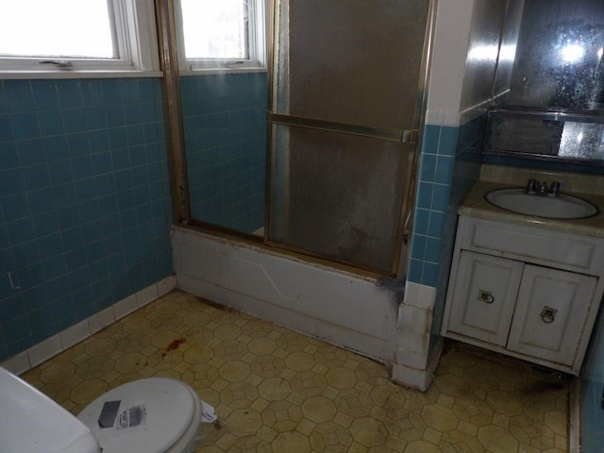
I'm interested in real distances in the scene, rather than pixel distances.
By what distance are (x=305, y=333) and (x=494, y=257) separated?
36.9 inches

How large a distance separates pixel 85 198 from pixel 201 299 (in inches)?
32.6

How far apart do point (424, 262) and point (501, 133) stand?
2.71ft

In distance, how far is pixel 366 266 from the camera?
1898 millimetres

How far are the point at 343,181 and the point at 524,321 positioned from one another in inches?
36.3

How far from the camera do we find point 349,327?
199cm

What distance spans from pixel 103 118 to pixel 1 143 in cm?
43

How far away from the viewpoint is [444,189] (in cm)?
150

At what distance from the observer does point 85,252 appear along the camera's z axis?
1993mm

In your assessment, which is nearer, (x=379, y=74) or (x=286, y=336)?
(x=379, y=74)

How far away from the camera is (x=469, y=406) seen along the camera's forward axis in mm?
1736

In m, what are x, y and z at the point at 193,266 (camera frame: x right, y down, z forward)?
(-0.59, 0.22, 2.40)

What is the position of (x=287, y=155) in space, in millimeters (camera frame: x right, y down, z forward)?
(-65, -315, 1938)

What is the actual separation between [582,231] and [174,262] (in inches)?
77.0

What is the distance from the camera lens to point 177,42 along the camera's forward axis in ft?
7.01

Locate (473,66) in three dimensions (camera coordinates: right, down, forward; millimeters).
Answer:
(573, -536, 1467)

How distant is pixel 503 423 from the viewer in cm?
166

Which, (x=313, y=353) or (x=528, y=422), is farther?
(x=313, y=353)

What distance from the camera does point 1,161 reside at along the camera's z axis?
1619 millimetres

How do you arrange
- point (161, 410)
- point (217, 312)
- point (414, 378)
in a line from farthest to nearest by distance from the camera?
point (217, 312), point (414, 378), point (161, 410)

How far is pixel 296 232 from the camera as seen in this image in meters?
2.05

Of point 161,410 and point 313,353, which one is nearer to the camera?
point 161,410

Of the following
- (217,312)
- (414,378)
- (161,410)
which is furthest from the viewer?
(217,312)
